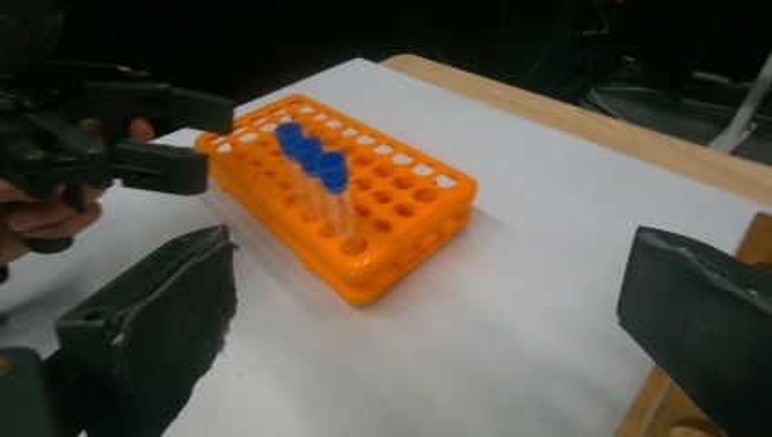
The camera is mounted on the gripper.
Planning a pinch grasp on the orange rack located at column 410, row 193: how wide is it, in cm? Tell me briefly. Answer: Approximately 12.6 cm.
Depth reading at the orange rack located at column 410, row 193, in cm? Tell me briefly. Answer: 28.4 cm, roughly.
